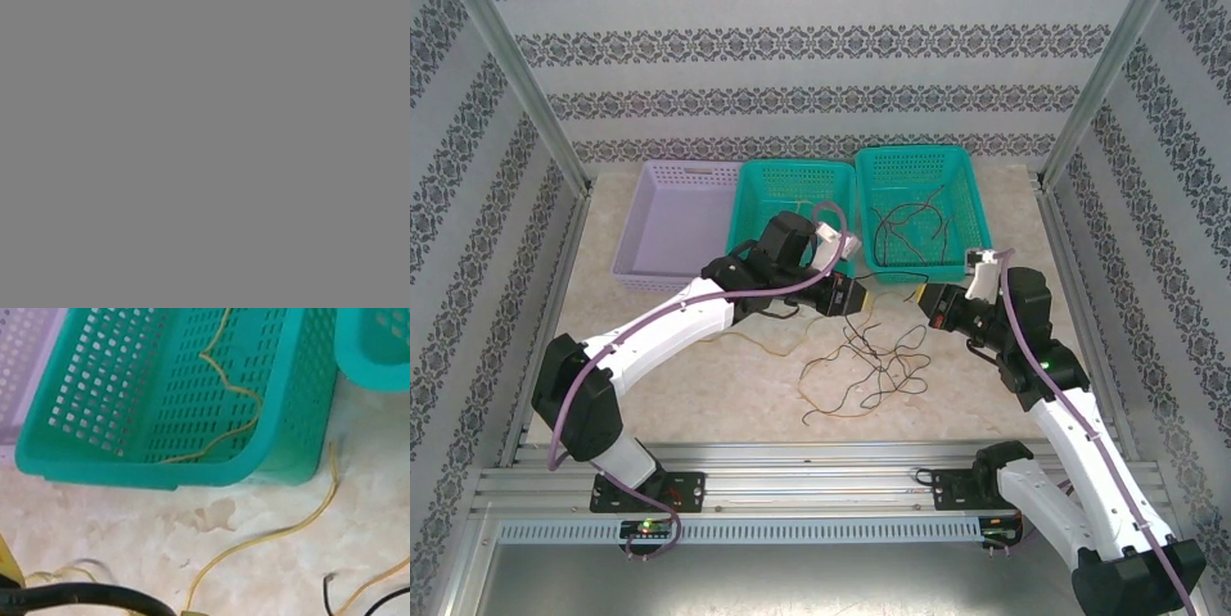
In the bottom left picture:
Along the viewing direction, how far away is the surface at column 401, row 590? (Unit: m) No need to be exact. Approx. 0.32 metres
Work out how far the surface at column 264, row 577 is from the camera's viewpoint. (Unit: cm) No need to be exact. Approx. 38 centimetres
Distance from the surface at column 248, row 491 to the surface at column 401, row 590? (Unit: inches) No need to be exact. Approx. 5 inches
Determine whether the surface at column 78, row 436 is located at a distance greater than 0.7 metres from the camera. No
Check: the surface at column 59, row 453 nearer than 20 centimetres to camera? No
